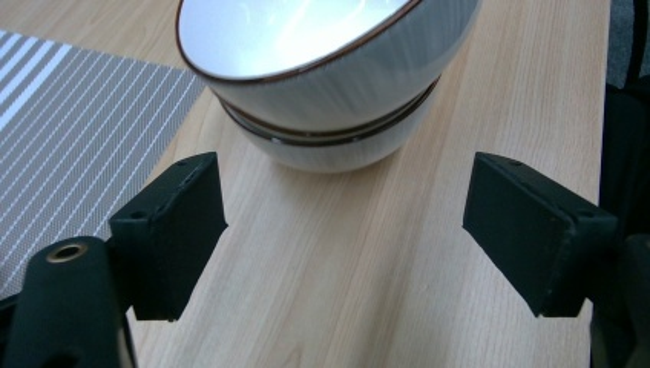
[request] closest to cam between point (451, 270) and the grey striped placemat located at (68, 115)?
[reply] Point (451, 270)
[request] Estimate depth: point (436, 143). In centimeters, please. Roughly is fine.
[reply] 20cm
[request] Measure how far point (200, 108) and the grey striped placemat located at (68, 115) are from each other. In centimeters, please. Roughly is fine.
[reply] 11cm
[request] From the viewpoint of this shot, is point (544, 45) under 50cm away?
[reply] Yes
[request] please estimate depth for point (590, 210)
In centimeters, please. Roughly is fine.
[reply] 7cm
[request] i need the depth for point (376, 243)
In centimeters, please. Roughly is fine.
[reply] 18cm
